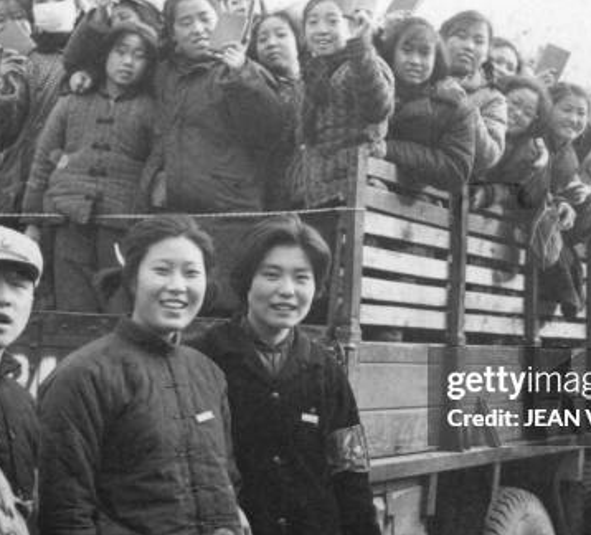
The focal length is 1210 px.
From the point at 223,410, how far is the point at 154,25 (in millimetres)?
2333

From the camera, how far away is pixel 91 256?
14.5 ft

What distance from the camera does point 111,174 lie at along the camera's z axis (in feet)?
14.6

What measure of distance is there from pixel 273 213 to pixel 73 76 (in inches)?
52.3

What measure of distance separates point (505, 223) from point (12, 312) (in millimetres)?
2953

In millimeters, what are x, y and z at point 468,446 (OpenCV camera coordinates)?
(623, 647, 4374)

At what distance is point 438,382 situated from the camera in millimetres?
4334

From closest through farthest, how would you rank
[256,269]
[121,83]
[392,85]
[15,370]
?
[15,370] < [256,269] < [392,85] < [121,83]

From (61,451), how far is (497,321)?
2.63m

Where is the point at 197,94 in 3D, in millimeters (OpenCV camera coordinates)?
(-345, -607, 4269)

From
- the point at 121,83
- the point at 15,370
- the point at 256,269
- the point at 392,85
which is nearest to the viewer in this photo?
the point at 15,370

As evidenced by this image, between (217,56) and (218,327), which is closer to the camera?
(218,327)

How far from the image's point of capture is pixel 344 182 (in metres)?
3.75

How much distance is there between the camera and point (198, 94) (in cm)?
426

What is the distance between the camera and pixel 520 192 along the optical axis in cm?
484

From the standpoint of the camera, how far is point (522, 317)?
5.09 meters

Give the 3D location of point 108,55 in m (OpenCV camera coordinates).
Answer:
(-0.70, -0.79, 4.55)

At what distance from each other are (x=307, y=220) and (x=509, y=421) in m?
1.46

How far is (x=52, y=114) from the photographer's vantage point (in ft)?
15.5

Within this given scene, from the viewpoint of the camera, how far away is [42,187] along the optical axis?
467 cm

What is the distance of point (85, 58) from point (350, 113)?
128cm

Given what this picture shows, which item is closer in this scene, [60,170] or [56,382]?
[56,382]

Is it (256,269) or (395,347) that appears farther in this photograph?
(395,347)
